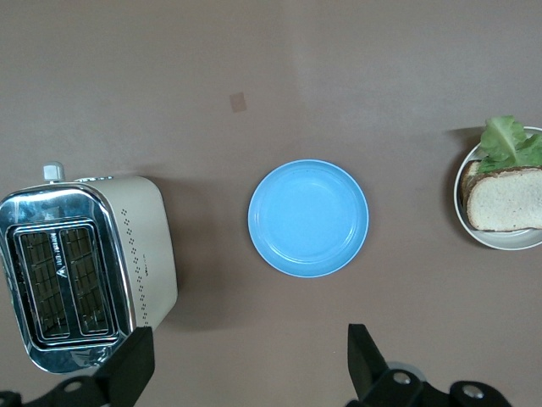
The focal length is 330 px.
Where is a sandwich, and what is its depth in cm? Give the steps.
Position in the image: (501, 184)
Edges: (500, 116), (500, 231)
Apparent size = 231 - 116 = 115 px
Physical size ≈ 18.3 cm
Distance = focal length × physical size / apparent size = 330 × 18.3 / 115 = 52.5 cm
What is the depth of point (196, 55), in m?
0.54
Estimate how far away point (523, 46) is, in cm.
51.2
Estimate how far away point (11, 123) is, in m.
0.57
